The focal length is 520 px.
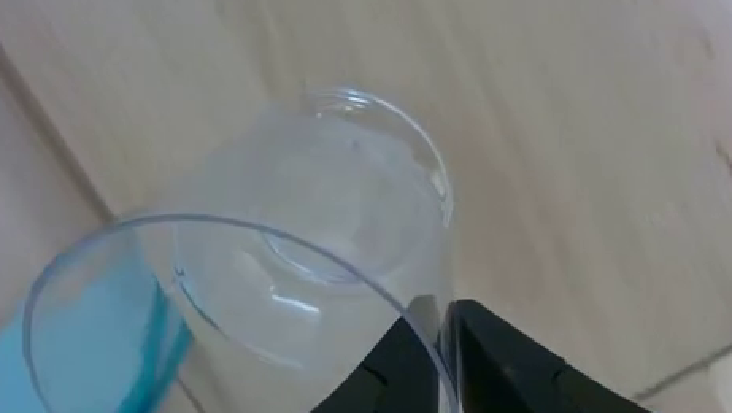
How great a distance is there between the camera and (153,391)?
0.794 feet

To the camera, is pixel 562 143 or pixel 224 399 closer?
pixel 562 143

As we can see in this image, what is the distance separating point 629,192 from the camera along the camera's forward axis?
0.176 meters

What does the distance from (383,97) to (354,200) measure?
4.4 centimetres

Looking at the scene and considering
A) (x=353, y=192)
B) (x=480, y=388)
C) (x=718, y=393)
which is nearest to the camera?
(x=480, y=388)

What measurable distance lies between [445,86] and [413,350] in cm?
12.1

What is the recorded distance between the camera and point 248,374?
0.244m

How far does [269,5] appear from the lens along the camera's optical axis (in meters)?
0.183

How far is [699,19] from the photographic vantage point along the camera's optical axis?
0.209 m

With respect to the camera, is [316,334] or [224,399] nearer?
[316,334]

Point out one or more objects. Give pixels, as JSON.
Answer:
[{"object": "tilted clear glass cup", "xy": [245, 321]}]

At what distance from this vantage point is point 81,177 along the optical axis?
24.2cm

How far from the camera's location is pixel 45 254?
0.811ft

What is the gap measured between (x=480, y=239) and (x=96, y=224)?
6.82 inches

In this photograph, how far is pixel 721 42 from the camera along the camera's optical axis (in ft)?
0.686

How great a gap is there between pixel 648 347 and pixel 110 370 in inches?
8.90

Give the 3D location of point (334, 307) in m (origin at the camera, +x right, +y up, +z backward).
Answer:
(-0.010, -0.033, -0.168)

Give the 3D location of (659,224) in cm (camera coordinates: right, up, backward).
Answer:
(10.5, -0.6, -17.6)
